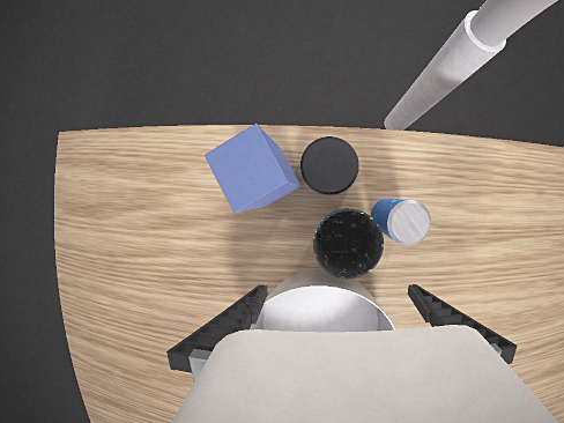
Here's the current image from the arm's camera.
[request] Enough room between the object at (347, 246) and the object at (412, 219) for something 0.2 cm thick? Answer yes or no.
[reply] yes
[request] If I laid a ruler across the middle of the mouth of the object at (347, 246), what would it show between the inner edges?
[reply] 8.1 cm
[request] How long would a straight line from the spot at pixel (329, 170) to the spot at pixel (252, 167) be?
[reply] 16.2 cm
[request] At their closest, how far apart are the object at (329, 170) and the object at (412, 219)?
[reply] 4.8 cm
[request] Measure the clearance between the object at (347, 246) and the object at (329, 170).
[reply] 2.2 cm
